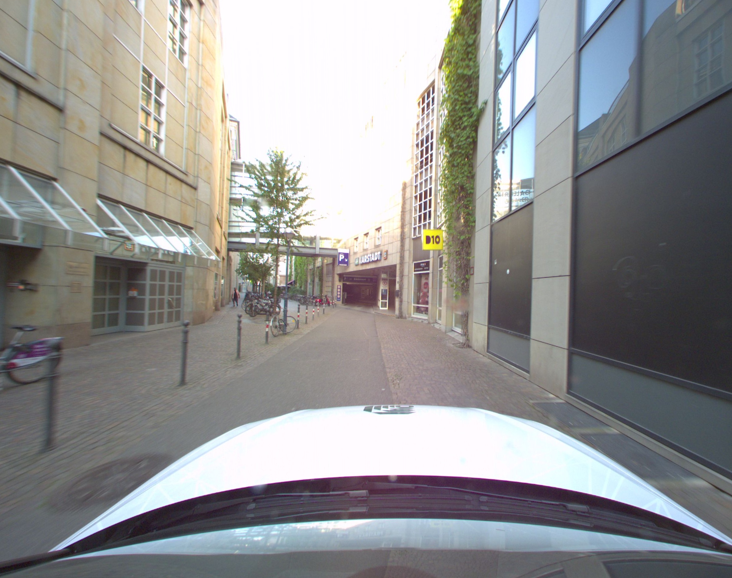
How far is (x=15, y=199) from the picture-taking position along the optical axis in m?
6.81

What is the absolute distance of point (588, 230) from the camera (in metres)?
3.77

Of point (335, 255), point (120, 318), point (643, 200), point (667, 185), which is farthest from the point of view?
point (335, 255)

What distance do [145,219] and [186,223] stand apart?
6.38 ft

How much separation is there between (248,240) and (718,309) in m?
28.8

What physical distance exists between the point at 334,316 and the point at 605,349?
1642 centimetres

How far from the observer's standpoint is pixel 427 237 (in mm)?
12098

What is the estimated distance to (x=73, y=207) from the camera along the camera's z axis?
7.65 m

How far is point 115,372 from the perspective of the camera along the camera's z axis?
232 inches

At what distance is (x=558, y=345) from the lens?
13.9ft

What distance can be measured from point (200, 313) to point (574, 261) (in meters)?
13.5

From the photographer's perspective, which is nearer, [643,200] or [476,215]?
[643,200]

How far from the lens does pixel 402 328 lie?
1299cm

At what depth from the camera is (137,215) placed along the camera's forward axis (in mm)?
10092

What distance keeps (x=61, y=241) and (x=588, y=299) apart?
1055cm

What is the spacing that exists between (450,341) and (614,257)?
21.2 feet

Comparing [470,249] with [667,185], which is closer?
[667,185]

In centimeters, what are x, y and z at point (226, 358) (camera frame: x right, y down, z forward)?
(-324, 162, 742)

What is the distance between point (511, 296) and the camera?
19.2 feet

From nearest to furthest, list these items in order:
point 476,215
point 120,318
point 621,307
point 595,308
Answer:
point 621,307
point 595,308
point 476,215
point 120,318

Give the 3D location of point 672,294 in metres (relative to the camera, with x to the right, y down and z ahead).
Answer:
(2.82, 0.05, 2.64)

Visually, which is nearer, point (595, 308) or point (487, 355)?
point (595, 308)

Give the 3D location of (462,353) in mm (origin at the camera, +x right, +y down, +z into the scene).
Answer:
(2452, 1596, 7590)
